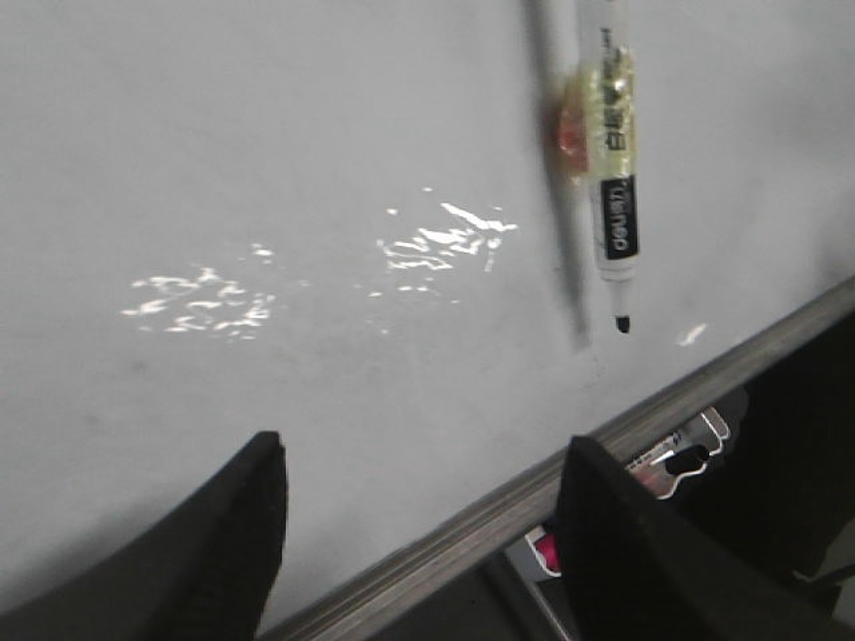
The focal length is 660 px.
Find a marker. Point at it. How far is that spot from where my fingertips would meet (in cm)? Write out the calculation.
Where the fingertips would meet: at (426, 480), depth: about 11.6 cm
Marker: at (601, 92), depth: about 21.2 cm
Ahead = object depth - fingertip depth = 21.2 - 11.6 = 9.6 cm
Right of the fingertips: about 5.6 cm
Down from the fingertips: about -9.7 cm
Straight-line distance = sqrt(ahead^2 + right^2 + down^2) = sqrt(9.6^2 + 5.6^2 + (-9.7)^2) = 14.8 cm
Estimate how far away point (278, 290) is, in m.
0.186
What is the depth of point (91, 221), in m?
0.158
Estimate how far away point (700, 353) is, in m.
0.309
